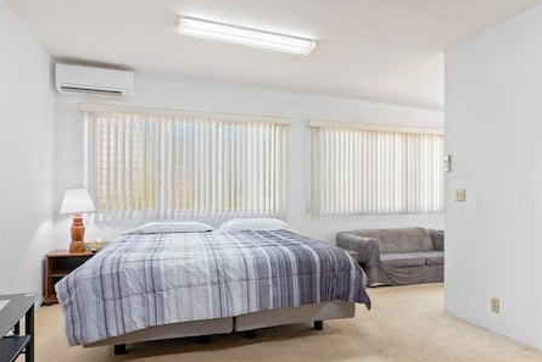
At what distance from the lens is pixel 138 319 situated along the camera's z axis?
240 cm

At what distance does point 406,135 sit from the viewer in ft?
18.2

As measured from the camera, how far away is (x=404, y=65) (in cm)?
393

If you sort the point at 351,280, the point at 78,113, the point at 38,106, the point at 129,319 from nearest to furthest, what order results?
the point at 129,319 < the point at 351,280 < the point at 38,106 < the point at 78,113

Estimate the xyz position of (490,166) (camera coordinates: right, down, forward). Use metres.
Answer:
(1.84, -0.12, 3.03)

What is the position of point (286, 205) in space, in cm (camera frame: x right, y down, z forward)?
(22, 33, 495)

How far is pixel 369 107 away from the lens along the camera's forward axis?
17.9 feet

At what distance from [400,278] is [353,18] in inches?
125

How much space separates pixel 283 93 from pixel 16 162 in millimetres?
3158

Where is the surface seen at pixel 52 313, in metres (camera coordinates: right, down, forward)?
(-2.06, 1.26, 3.52)

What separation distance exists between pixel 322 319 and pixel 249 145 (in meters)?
2.53

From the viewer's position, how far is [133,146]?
4.38m

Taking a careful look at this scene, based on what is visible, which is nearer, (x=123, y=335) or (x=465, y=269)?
(x=123, y=335)

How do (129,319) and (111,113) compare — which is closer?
(129,319)

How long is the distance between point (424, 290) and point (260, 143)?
2.74 meters

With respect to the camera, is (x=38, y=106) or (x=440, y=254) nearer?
(x=38, y=106)

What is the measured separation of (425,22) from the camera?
2958 mm

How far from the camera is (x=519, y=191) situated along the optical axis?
9.09 feet

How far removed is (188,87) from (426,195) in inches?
153

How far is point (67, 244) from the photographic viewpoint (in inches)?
167

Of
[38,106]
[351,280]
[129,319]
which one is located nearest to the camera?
[129,319]

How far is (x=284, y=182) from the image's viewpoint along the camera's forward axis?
4.92 metres

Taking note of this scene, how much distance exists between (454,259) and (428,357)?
1.19 meters
